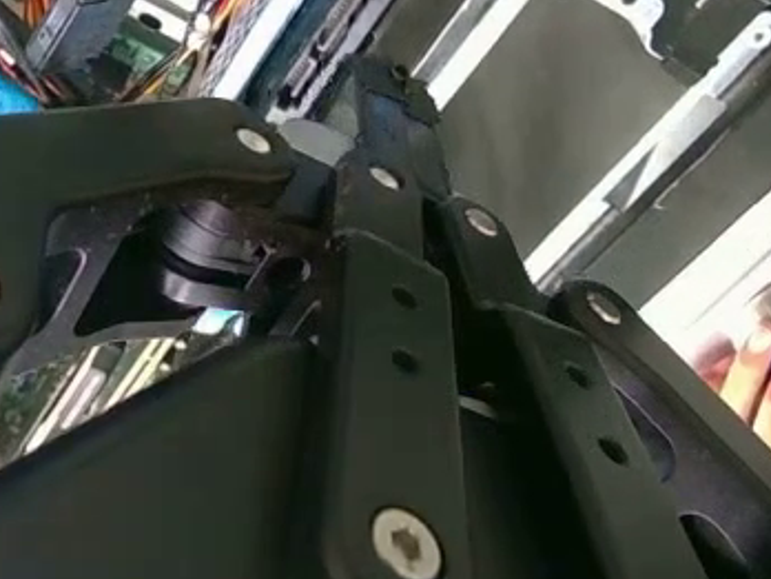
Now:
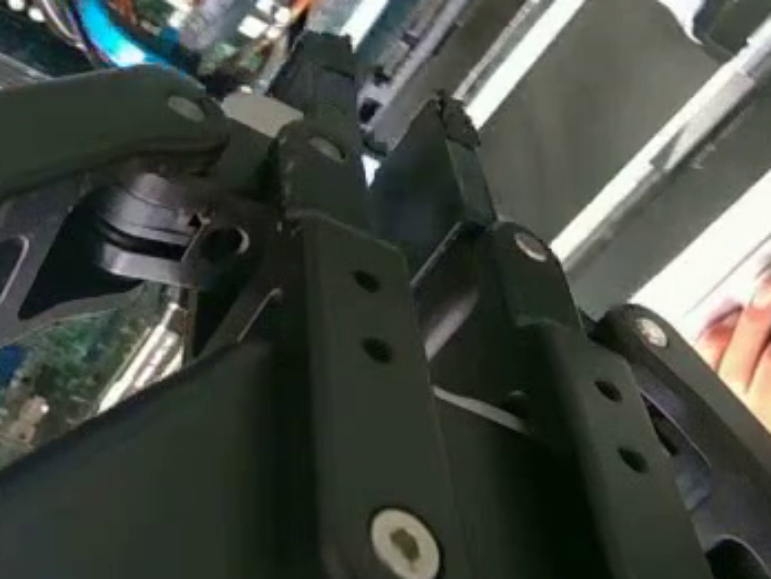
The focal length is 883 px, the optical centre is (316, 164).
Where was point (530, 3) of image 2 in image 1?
[459, 11]
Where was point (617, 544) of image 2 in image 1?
on the gripper
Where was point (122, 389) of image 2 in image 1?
[48, 430]
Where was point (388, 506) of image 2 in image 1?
on the gripper
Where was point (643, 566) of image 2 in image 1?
on the gripper
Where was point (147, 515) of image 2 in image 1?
on the gripper
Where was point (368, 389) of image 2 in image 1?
on the gripper
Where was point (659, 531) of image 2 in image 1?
on the gripper
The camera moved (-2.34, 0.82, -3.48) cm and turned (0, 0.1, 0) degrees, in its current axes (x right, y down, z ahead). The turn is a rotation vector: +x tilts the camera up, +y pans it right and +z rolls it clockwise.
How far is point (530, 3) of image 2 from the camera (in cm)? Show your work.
In image 1: (459, 11)
Lens distortion: small
Without the rotation = (459, 11) rotated by (0, -0.1, 0) degrees = (457, 11)
Shift in x = 457 - 530 = -73 px
Pixels from centre = 457 - 316 = 141 px
Depth = (focal length * move right - pixels from centre * move ahead) / shift = (883 * (-2.34) - 141 * (-3.48)) / (-73) = (-2066.22 - (-490.68)) / (-73) = -1575.54 / (-73) = 21.6 cm
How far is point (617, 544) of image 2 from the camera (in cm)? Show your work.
In image 1: it moves with the camera, so can't triangulate
Depth by eye: about 7.2 cm
